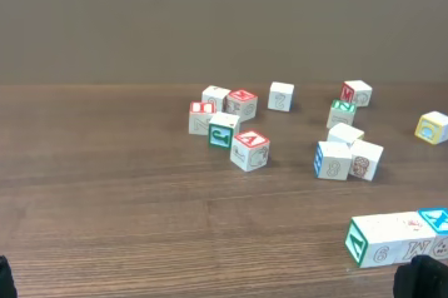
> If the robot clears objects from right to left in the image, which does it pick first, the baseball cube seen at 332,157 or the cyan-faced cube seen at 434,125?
the cyan-faced cube
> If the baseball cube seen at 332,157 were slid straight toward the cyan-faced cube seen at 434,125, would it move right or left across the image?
right
